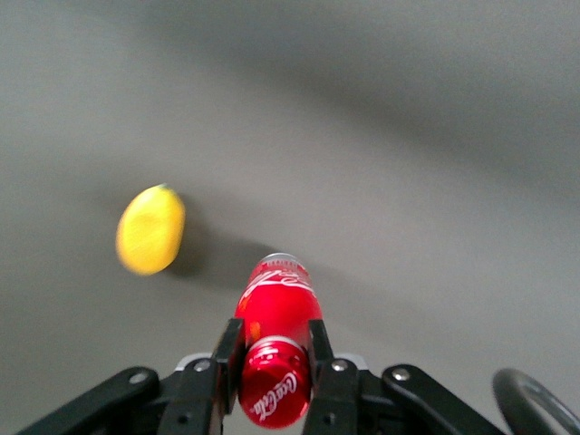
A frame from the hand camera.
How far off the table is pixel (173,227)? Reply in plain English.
Its height is 4.2 cm.

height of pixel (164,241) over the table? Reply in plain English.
Its height is 4.5 cm.

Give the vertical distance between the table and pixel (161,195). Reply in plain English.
It's 3.7 cm up.

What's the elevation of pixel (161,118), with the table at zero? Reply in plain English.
It's 0.0 cm up.

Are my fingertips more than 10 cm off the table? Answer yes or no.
yes

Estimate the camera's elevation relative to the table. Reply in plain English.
The camera is at 35.3 cm.

